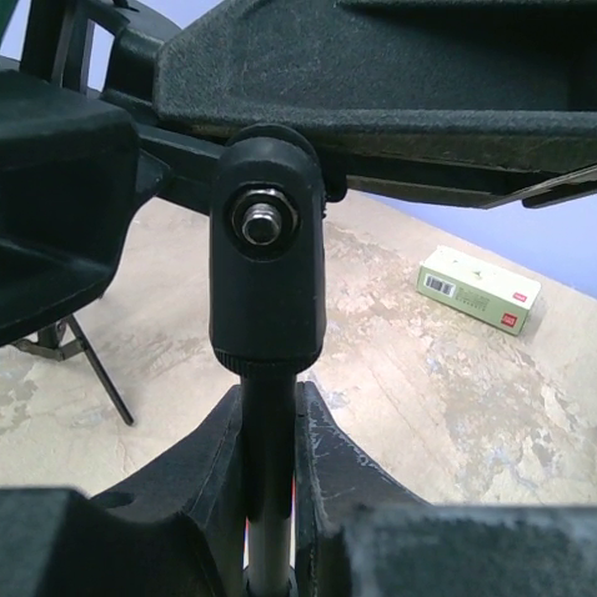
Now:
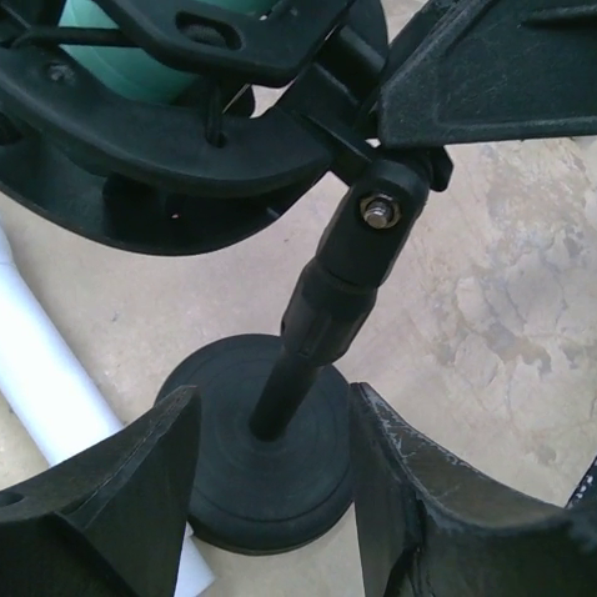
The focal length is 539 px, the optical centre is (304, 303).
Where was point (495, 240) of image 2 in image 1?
[462, 465]
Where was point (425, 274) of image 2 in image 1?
hidden
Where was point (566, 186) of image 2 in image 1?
[520, 387]
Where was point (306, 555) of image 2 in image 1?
out of view
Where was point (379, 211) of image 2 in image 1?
moved
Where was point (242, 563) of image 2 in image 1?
out of view
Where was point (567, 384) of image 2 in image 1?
out of view
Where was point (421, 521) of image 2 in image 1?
on the gripper
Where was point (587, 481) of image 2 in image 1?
out of view
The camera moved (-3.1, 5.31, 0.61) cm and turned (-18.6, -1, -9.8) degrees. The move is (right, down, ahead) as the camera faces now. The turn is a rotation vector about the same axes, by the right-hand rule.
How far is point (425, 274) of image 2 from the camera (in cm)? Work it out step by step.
In image 1: hidden, so can't triangulate
Depth ≈ 36.2 cm
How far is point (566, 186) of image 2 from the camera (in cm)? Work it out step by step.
In image 1: (520, 387)
Lens distortion: small
Corrected for the turn = (520, 387) rotated by (18.6, 1, 9.8) degrees = (527, 248)
Parallax in y = 248 − 186 = 62 px
Pixels from centre = 248 − 303 = -55 px
Depth = (focal length × move down − pixels from centre × move ahead) ÷ parallax = (539 × 5.31 − (-55) × 0.61) ÷ 62 = (2862.09 − (-33.55)) ÷ 62 = 2895.64 ÷ 62 = 46.7 cm
